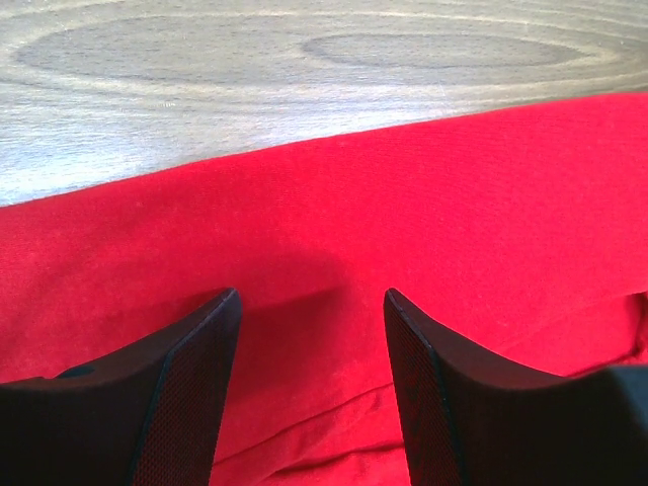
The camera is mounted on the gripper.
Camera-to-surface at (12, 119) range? 12.4cm.
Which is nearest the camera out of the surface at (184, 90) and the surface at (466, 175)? The surface at (184, 90).
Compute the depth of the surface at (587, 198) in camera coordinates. 21.5cm.
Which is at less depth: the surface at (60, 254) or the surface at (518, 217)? The surface at (60, 254).
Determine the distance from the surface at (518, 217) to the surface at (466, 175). 4.0cm.
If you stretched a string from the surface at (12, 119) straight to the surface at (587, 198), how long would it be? 25.9cm.
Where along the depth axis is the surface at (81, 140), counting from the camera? 13.1cm.
